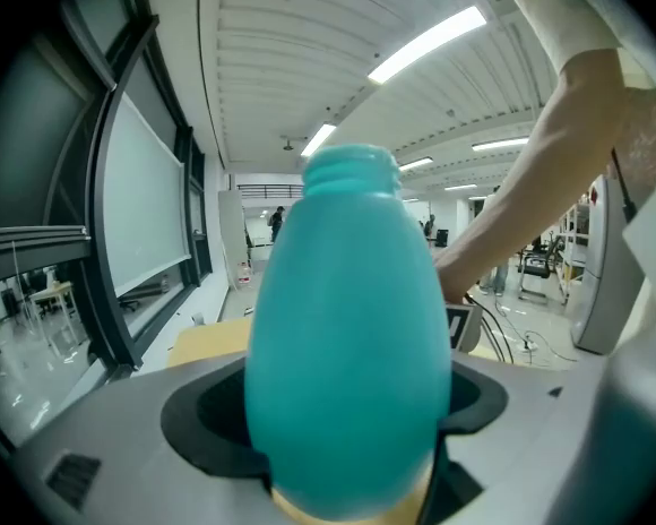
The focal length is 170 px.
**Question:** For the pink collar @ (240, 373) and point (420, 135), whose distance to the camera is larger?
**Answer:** pink collar not found

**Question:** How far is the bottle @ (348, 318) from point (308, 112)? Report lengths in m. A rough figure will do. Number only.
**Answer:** 3.3

